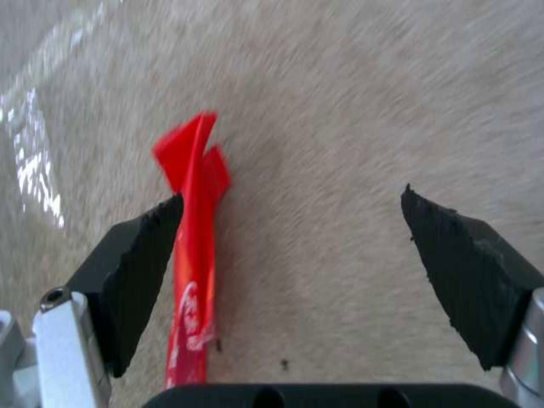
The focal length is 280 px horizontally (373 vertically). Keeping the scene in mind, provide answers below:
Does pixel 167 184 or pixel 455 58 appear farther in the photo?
pixel 167 184

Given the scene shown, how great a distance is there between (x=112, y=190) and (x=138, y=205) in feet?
0.11

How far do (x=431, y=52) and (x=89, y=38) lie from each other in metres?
0.34

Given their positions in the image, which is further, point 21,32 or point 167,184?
point 21,32

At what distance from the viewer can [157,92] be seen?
26.1 cm

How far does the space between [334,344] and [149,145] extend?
201 mm

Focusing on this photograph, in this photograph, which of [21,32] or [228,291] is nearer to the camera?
[228,291]

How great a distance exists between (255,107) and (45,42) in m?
0.28

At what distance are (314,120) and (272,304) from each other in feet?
0.35

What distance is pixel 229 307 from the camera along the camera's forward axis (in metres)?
0.20

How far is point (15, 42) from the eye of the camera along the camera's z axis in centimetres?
33.3

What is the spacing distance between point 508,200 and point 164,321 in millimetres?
247

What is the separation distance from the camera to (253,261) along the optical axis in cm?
20.7

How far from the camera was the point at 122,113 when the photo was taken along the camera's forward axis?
0.27m

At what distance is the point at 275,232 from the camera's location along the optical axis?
0.20m

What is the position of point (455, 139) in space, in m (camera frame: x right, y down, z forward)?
(0.122, -0.032, 0.183)

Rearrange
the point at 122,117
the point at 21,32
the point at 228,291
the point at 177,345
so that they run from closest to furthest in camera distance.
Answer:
the point at 177,345, the point at 228,291, the point at 122,117, the point at 21,32

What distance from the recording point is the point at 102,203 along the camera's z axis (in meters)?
0.26

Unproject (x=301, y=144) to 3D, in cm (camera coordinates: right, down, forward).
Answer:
(2.2, -3.5, 21.2)

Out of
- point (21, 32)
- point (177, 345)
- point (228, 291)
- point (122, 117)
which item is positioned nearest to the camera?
point (177, 345)

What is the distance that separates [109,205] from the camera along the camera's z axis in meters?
0.25

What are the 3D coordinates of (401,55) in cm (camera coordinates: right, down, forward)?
(9.5, -8.2, 20.4)

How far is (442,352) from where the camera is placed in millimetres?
165
